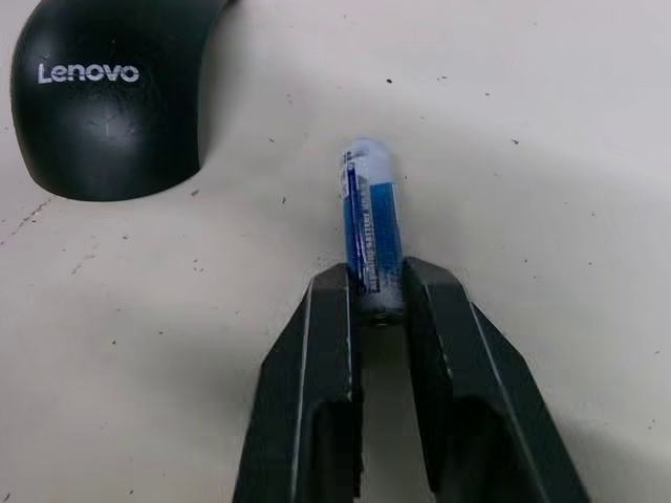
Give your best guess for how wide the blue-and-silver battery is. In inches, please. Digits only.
0.5
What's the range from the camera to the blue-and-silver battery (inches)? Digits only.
3.9
